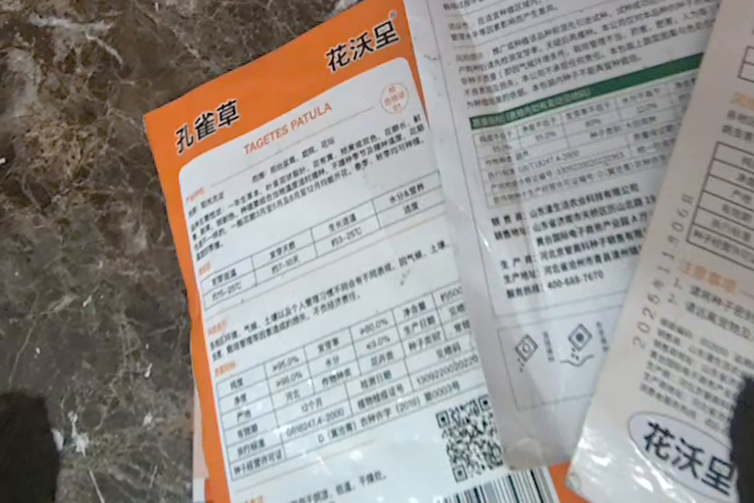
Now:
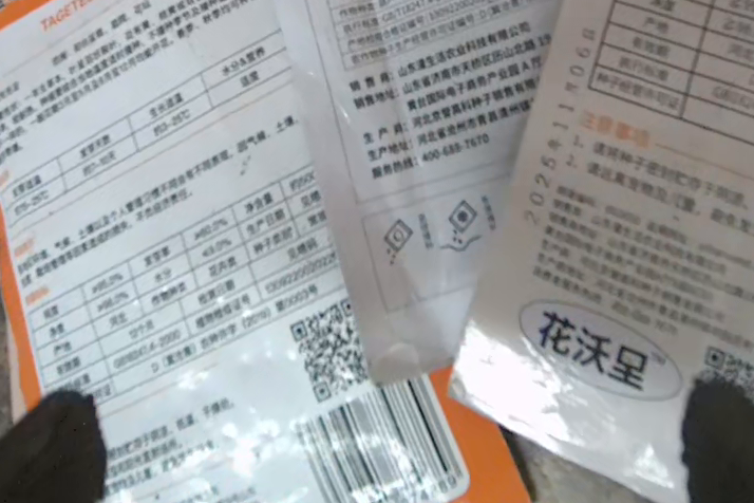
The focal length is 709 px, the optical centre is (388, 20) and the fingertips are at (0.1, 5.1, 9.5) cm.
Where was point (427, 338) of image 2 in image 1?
[548, 436]
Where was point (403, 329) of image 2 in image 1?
[529, 426]
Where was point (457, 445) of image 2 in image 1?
out of view
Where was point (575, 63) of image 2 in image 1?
[675, 221]
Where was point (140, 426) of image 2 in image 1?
[305, 488]
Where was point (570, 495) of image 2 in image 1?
out of view
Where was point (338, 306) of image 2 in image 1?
[476, 402]
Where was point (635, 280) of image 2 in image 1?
[724, 402]
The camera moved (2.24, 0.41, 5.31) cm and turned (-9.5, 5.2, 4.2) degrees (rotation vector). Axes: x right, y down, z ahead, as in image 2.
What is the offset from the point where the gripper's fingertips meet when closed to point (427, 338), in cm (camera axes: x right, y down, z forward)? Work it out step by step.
Match in image 1: (548, 436)
Lens distortion: small
Corrected for the turn = (548, 436) rotated by (9.5, -5.2, -4.2) degrees = (495, 276)
Disparity in x = 495 - 427 = 68 px
Pixels from centre = 495 - 388 = 107 px
Depth = (focal length * move right - pixels from centre * move ahead) / disparity = (709 * 2.24 - 107 * 5.31) / 68 = (1588.16 - 568.17) / 68 = 1019.99 / 68 = 15.0 cm
Right of the camera ~ 0.8 cm
Down from the camera ~ 6.3 cm
From the fingertips = (right, down, depth) - fingertips = (0.8, 6.3, 15.0) - (0.1, 5.1, 9.5) = (0.7, 1.2, 5.5) cm
Would closing now pinch that exact spot? no
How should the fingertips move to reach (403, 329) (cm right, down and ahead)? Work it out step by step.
Match in image 1: (529, 426)
Lens distortion: small
Corrected for the turn = (529, 426) rotated by (9.5, -5.2, -4.2) degrees = (478, 270)
Disparity in x = 478 - 403 = 75 px
Pixels from centre = 478 - 388 = 90 px
Depth = (focal length * move right - pixels from centre * move ahead) / disparity = (709 * 2.24 - 90 * 5.31) / 75 = (1588.16 - 477.9) / 75 = 1110.26 / 75 = 14.8 cm
Right of the camera ~ 0.3 cm
Down from the camera ~ 6.0 cm
From the fingertips = (right, down, depth) - fingertips = (0.3, 6.0, 14.8) - (0.1, 5.1, 9.5) = (0.2, 0.9, 5.3) cm
Would closing now pinch that exact spot? no
